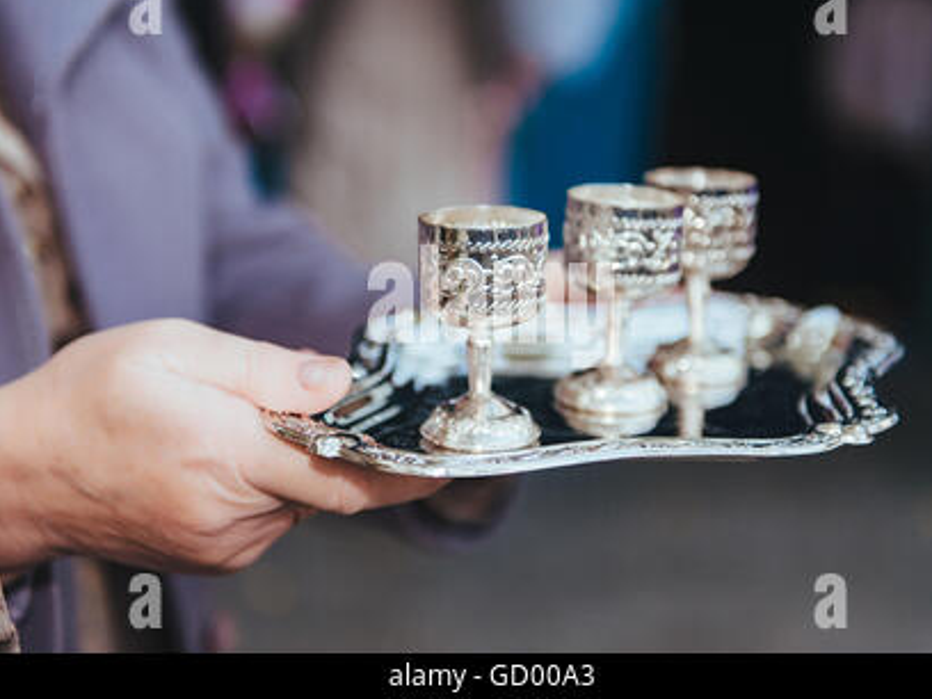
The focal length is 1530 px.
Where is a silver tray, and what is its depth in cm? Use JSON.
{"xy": [526, 366], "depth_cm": 61.4}
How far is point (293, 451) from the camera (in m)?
0.506
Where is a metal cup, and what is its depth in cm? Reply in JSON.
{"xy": [620, 275], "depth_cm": 54.5}
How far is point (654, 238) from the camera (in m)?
0.541
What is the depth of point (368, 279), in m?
0.652
